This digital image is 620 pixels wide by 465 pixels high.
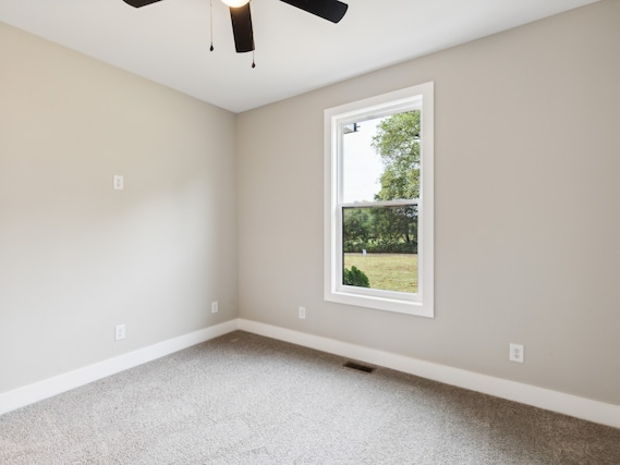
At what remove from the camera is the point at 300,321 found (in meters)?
3.42

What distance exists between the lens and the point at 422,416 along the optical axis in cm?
216

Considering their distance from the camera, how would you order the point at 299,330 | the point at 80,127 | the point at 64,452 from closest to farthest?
the point at 64,452, the point at 80,127, the point at 299,330

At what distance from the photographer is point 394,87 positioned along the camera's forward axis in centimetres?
281

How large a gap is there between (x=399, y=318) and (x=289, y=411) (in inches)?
45.8

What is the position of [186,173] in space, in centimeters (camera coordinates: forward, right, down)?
(331, -123, -59)

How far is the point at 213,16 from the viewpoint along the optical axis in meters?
2.12

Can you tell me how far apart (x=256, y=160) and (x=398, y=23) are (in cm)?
197

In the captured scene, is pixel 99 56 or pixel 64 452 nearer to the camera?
pixel 64 452

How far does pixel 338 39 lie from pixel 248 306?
2.77m

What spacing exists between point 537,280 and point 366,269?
4.22 feet

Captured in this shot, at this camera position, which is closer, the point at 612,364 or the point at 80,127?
the point at 612,364

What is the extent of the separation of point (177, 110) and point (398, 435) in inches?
126

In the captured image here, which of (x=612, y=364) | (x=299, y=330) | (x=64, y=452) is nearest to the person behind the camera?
(x=64, y=452)

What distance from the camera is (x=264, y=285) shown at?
12.1ft

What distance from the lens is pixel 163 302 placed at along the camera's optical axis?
10.2 feet

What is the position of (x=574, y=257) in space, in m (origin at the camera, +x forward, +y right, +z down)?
(2.17, 1.64, 0.16)

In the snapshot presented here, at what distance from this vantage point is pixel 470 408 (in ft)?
7.36

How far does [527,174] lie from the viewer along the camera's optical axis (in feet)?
7.52

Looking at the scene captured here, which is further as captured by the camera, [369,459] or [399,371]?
[399,371]

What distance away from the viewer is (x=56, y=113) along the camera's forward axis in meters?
2.36

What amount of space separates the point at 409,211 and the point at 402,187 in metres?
0.21

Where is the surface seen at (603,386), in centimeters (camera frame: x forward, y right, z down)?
(211, 175, 92)
